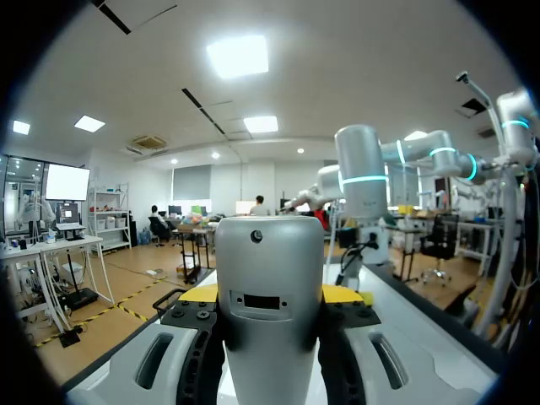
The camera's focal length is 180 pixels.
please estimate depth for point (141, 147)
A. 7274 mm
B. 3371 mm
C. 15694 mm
B. 3371 mm
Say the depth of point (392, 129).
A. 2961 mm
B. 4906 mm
A. 2961 mm
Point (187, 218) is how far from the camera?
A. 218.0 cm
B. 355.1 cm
A. 218.0 cm
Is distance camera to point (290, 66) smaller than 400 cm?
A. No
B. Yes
B. Yes
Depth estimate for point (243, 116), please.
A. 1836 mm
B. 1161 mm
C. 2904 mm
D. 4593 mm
C. 2904 mm
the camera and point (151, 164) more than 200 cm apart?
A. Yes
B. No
A. Yes
